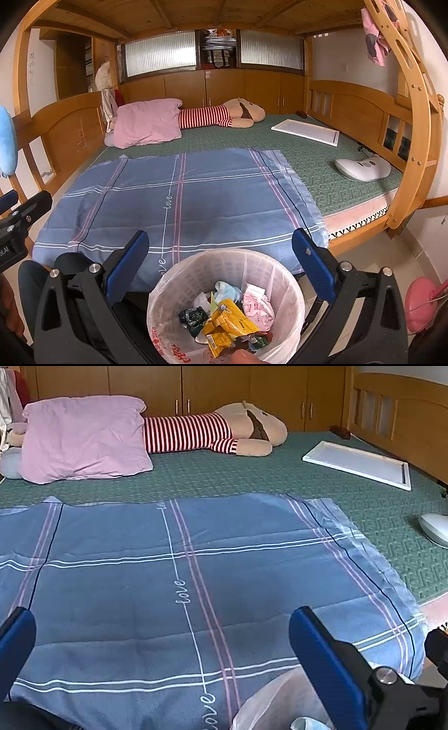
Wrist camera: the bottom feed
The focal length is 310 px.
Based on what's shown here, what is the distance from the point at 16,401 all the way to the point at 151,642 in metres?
1.28

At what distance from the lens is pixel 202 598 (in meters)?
0.56

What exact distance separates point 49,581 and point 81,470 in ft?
1.84

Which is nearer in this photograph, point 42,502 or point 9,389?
point 42,502

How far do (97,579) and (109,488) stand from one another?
0.46 metres

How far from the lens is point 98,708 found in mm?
358

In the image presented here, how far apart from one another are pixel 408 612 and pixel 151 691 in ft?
1.66

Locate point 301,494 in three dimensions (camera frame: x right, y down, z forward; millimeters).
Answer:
(257, -169, 991)

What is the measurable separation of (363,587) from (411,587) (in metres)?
0.14

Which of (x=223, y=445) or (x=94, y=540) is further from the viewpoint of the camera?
(x=223, y=445)

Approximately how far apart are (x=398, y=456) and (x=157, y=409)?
1330 millimetres

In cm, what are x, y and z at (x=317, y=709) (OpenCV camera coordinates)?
(15.4, 24.6, 42.1)

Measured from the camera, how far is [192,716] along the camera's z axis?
38.2 cm

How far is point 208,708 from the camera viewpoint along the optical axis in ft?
1.28

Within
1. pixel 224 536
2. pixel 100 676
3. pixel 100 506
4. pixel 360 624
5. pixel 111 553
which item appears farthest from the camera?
pixel 100 506

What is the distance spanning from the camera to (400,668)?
19.06 inches

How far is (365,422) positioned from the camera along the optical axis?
1677 mm

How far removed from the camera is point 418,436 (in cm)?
127.3

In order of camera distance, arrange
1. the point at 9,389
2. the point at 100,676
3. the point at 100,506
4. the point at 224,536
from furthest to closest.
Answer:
the point at 9,389 → the point at 100,506 → the point at 224,536 → the point at 100,676

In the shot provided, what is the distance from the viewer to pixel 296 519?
83.2 centimetres

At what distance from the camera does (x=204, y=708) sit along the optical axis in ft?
1.27

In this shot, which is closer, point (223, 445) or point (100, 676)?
point (100, 676)

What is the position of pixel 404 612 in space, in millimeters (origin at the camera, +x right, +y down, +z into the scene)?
(372, 133, 549)
